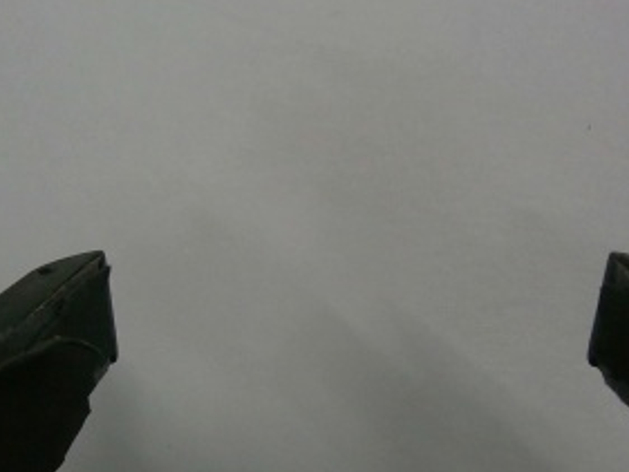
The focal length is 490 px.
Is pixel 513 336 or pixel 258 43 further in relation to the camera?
pixel 258 43

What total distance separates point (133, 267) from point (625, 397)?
5.17 inches

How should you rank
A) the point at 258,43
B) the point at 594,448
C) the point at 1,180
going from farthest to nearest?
1. the point at 258,43
2. the point at 1,180
3. the point at 594,448

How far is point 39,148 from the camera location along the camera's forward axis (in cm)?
16.9

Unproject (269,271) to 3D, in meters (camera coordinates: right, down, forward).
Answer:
(-0.014, 0.011, 0.151)

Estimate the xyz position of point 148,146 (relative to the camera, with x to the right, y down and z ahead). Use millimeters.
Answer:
(-58, -31, 168)

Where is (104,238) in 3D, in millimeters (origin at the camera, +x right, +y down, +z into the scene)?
(-68, 1, 156)

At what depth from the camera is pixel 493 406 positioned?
0.448ft

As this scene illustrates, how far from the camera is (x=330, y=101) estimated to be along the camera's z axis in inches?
6.87

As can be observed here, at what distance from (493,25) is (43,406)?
19.1 centimetres

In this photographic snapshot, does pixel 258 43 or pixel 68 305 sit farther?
pixel 258 43

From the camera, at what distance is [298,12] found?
0.628ft

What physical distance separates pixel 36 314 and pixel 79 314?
0.034 feet

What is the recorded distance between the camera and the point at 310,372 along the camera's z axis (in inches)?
5.51

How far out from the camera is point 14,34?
0.189 meters

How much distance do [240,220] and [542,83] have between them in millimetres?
118

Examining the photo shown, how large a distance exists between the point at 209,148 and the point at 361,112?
0.055 meters

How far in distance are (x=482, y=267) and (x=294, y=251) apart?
0.191ft

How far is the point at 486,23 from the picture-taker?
0.188 m

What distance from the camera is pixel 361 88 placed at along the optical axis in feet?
0.579

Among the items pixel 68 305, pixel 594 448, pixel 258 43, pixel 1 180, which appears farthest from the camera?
pixel 258 43

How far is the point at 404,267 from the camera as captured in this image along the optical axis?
15.1 centimetres
